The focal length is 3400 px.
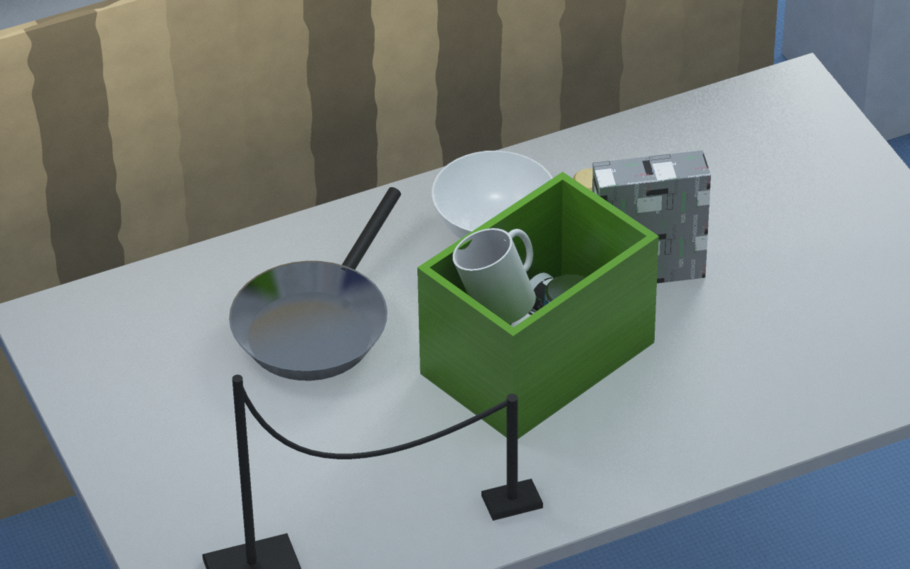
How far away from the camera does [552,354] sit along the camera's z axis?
4956mm

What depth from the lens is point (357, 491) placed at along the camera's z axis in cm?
493.7

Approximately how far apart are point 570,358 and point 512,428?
239 millimetres

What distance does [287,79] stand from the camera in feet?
17.67

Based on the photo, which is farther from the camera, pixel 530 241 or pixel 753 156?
pixel 753 156

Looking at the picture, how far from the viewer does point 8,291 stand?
5424 mm

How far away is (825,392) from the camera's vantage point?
16.644ft

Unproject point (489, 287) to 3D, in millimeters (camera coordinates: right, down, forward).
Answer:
(50, 5, 4951)

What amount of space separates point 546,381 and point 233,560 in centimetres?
53.7

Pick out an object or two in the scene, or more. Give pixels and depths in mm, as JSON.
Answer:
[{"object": "pan", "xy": [313, 311], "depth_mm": 5205}, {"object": "mug", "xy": [497, 272], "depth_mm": 4938}]

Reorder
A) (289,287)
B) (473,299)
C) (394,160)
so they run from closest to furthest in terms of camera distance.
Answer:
(473,299)
(289,287)
(394,160)

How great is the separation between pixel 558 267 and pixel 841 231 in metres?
0.47

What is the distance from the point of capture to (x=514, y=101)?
5.63 metres

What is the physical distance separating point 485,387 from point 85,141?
2.574ft

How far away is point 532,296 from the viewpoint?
5.01 m

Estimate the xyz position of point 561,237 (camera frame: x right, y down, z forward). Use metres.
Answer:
(0.162, -0.072, 5.175)

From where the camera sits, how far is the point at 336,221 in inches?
210.98

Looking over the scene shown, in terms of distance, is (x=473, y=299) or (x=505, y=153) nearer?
(x=473, y=299)
